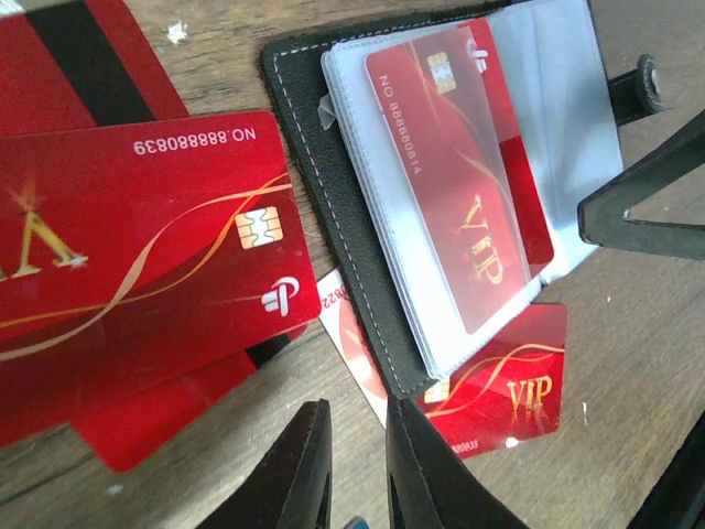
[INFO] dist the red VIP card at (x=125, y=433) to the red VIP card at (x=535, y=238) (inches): 5.3
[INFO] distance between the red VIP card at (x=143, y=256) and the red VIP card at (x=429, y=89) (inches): 3.4
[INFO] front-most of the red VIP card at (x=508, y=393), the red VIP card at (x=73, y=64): red VIP card at (x=73, y=64)
